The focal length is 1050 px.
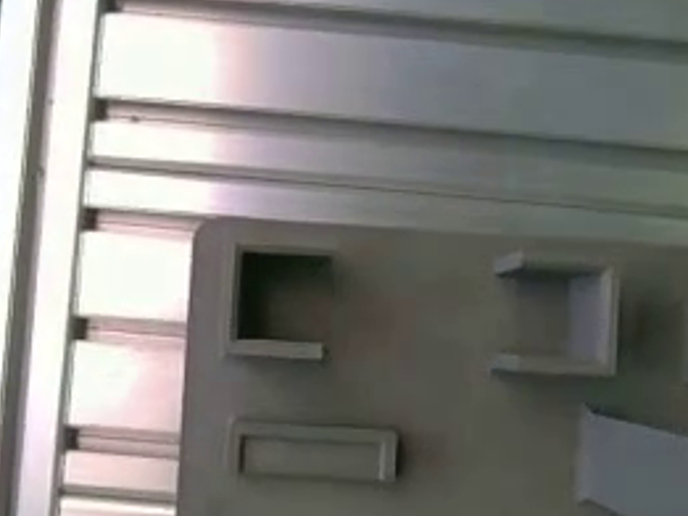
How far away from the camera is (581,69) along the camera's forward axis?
39.0 centimetres

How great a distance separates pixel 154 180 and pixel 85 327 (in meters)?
0.06

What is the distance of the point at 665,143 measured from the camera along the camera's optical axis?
390mm

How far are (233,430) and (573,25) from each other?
19.2 centimetres

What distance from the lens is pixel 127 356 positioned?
37.5 centimetres

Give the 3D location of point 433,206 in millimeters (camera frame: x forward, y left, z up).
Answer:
(385, -32, 18)

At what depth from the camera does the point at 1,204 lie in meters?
0.37

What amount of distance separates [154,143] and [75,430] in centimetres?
10.8

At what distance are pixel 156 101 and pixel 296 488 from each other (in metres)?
0.15

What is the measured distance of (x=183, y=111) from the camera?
1.255 ft

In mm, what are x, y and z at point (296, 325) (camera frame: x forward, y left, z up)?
(371, 17, -24)

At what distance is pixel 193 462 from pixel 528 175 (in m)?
0.16

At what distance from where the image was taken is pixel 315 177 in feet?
1.26

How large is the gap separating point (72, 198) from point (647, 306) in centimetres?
21.0

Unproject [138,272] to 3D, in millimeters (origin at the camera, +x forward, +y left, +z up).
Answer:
(377, 75, -5)

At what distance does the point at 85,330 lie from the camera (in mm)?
377

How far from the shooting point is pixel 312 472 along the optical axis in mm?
360

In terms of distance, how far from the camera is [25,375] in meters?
0.38
